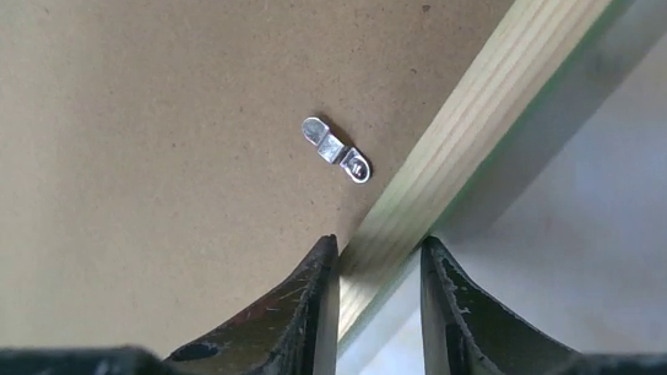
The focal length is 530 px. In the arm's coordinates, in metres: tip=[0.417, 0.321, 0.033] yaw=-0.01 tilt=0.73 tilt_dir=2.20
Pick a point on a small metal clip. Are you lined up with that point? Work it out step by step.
Small metal clip: pixel (334, 151)
Spot straight below the gripper: (383, 246)
Error right in the picture ~ -0.015 m
Error up in the picture ~ 0.026 m
Picture right, in the arm's axes = (cos(yaw), sin(yaw)) = (cos(-0.01), sin(-0.01)) = (1.000, -0.010)
Picture up, in the arm's axes = (-sin(yaw), cos(yaw)) = (0.010, 1.000)
Move = error right * picture right + error up * picture up = -0.015 * (1.000, -0.010) + 0.026 * (0.010, 1.000) = (-0.015, 0.026) m
Target = tip + move = (0.417, 0.321) + (-0.015, 0.026) = (0.402, 0.347) m
Length of the move = sqrt((-0.015)**2 + 0.026**2) = 0.030 m
Lined up (within 0.02 m)? 0.030 >= 0.02, so no
